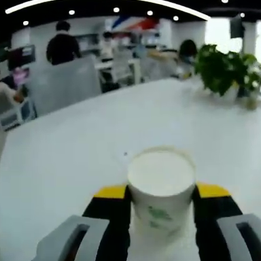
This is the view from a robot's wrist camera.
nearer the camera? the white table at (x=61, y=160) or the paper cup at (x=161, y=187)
The paper cup.
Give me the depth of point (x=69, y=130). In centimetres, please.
About 56.3 centimetres.
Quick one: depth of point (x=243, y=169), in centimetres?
About 27.5 centimetres.
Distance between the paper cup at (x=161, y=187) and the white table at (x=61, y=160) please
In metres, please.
About 0.404 metres.
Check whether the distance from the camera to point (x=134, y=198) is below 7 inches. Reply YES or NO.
YES.
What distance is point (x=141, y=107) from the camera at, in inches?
About 26.2 inches.
